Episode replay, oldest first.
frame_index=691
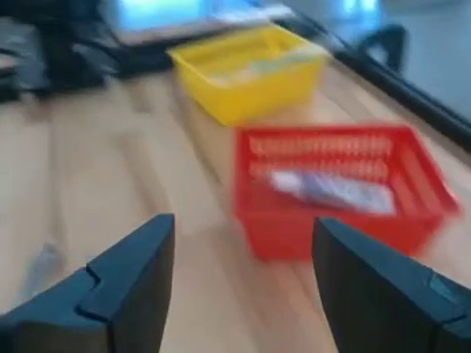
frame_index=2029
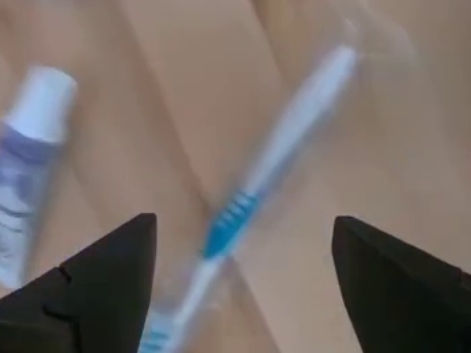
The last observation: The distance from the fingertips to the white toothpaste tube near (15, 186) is 4 inches.
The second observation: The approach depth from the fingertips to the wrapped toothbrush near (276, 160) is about 2 inches.
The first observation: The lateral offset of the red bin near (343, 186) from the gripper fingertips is 4 inches to the right.
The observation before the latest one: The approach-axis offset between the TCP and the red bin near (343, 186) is 10 inches.
